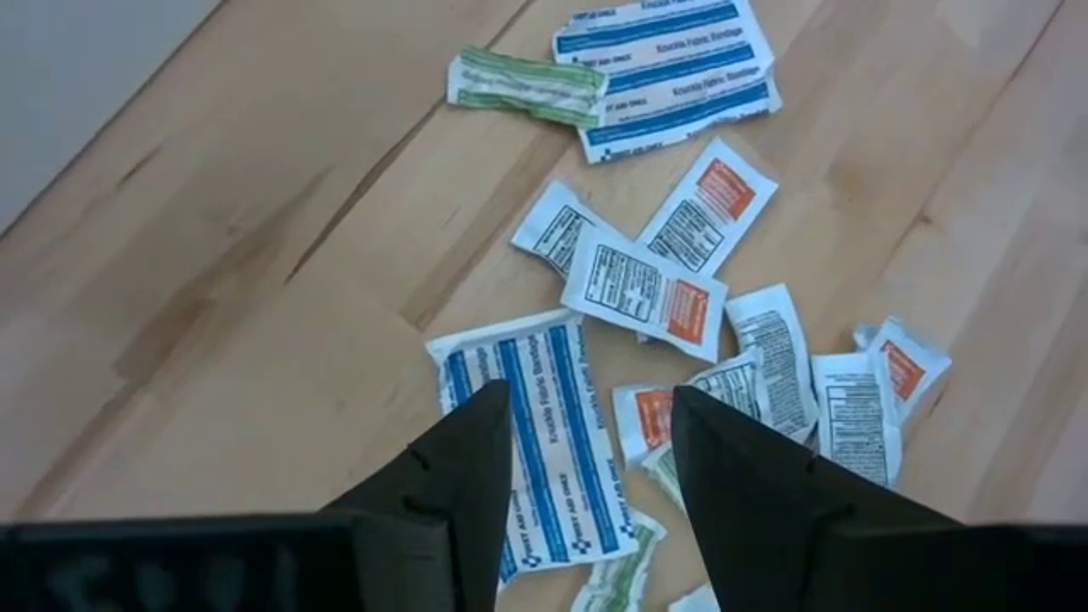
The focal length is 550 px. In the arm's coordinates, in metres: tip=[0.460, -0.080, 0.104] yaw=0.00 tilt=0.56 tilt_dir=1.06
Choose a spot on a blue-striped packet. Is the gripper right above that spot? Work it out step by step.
Blue-striped packet: at (543, 424)
Where the gripper would land: (508, 398)
Offset right in the image ≈ 0.012 m
Offset up in the image ≈ -0.008 m
Image right, in the arm's axes = (cos(yaw), sin(yaw)) = (cos(0.00), sin(0.00)) = (1.000, 0.000)
Image up, in the arm's axes = (-sin(yaw), cos(yaw)) = (0.000, 1.000)
Move = offset right * image right + offset up * image up = 0.012 * (1.000, 0.000) + (-0.008) * (0.000, 1.000) = (0.012, -0.008) m
Target = tip + move = (0.460, -0.080) + (0.012, -0.008) = (0.472, -0.088) m
Length of the move = sqrt(0.012^2 + (-0.008)^2) = 0.014 m
Lined up (within 0.02 m)? 0.014 < 0.02, so yes
